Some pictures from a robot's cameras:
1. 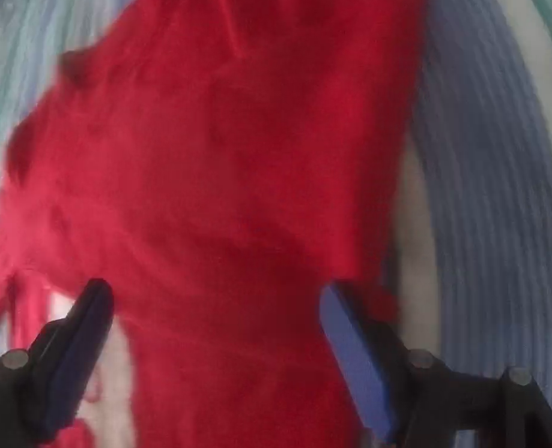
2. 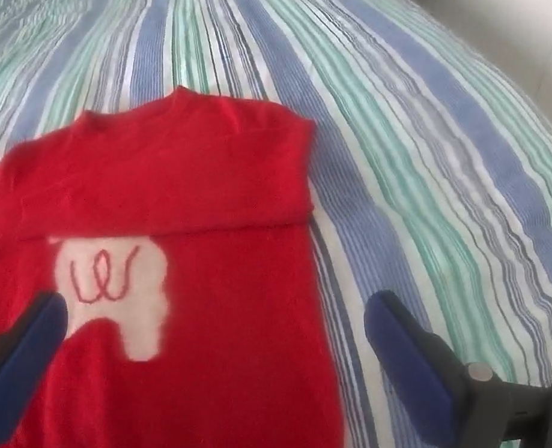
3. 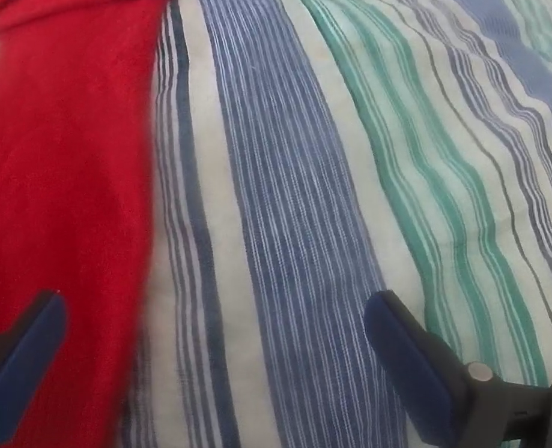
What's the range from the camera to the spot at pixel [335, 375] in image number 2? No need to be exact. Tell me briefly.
Around 10 inches.
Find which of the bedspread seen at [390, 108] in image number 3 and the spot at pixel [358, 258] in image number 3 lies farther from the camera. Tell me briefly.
the bedspread seen at [390, 108] in image number 3
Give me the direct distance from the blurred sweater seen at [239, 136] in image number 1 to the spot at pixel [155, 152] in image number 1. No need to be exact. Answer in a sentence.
It's about 2 inches.
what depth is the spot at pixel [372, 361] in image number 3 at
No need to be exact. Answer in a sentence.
I'd estimate 5 inches.
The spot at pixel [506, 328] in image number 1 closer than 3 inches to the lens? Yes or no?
No
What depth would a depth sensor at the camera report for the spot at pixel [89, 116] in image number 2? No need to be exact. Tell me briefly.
Depth: 17 inches.
